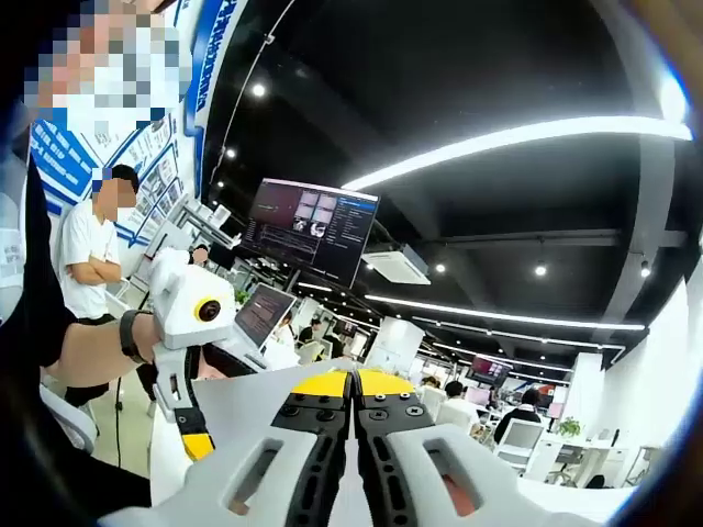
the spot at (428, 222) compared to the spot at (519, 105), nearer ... spot at (519, 105)
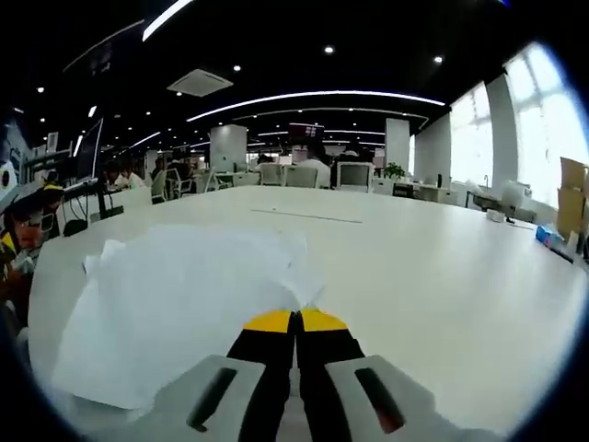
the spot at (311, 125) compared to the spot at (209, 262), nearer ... spot at (209, 262)
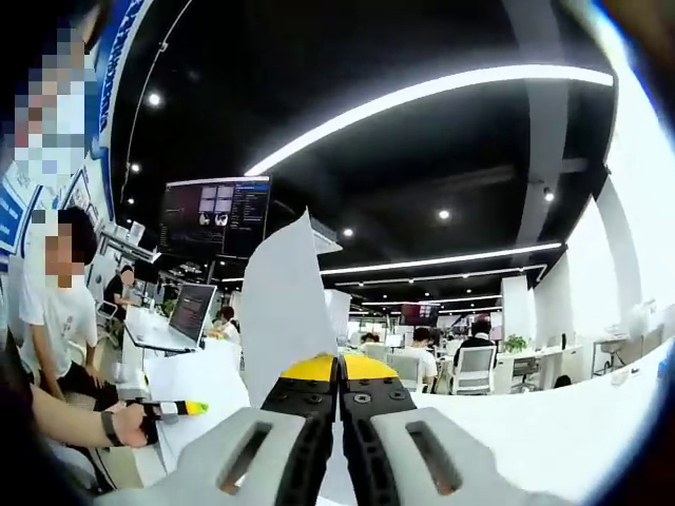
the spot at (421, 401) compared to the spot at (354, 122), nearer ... spot at (421, 401)
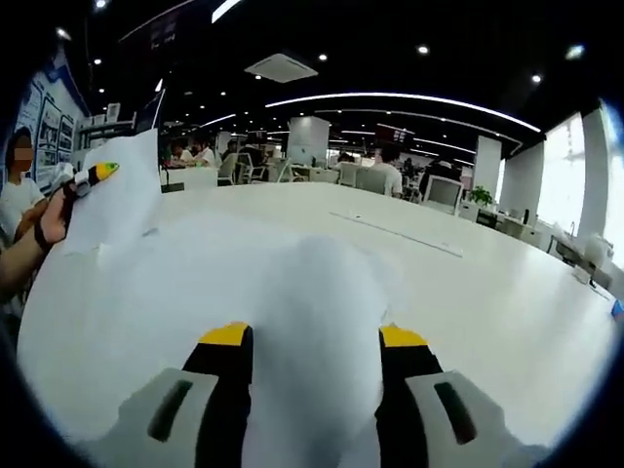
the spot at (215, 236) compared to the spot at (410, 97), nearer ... spot at (215, 236)
